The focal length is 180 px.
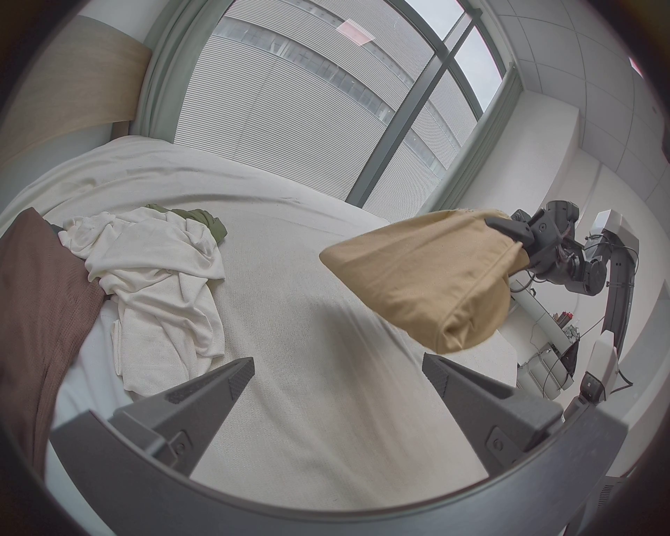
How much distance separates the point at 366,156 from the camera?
50.37 inches

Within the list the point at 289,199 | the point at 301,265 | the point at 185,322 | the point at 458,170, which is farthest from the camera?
the point at 458,170

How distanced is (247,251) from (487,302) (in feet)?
1.17

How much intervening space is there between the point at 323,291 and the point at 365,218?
0.91 meters

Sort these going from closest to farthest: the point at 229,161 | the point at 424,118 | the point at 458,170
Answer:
1. the point at 229,161
2. the point at 424,118
3. the point at 458,170

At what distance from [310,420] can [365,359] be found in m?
0.13

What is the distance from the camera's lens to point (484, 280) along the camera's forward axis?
0.11 meters

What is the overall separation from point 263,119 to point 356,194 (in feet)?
2.85

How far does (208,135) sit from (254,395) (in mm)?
1243

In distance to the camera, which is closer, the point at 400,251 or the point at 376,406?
the point at 400,251

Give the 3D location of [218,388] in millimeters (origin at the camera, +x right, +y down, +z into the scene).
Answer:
(-47, 49, 58)

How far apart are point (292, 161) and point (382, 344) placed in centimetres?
120.3

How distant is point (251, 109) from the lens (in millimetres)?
772

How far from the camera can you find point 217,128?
2.466ft

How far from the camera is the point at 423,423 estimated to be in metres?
0.21

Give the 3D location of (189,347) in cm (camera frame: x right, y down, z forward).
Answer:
(-14.0, 7.6, 13.7)

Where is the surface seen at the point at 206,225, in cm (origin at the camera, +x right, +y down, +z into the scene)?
(-21.8, -7.2, 26.3)

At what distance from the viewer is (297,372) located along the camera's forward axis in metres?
0.20

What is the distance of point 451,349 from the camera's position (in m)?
0.09

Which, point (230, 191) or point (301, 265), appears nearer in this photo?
point (301, 265)

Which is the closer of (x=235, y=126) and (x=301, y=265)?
(x=301, y=265)

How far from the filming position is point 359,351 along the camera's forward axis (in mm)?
276

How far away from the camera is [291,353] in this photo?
0.22 m
